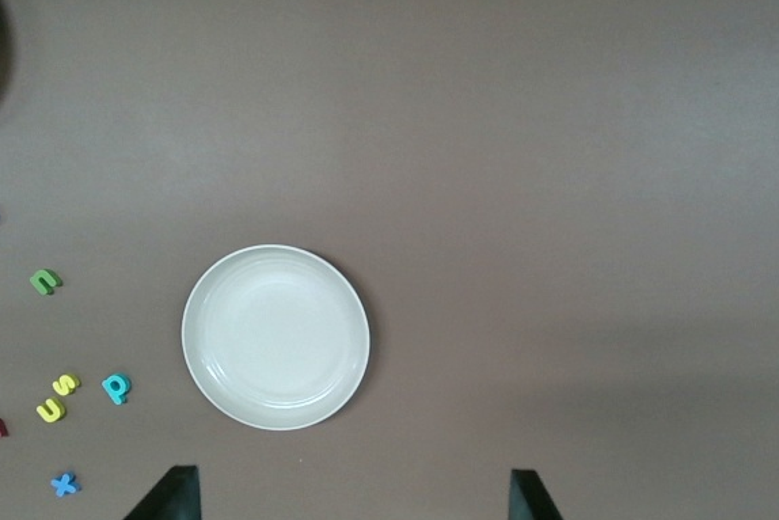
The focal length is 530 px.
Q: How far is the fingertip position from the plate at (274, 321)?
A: about 418 millimetres
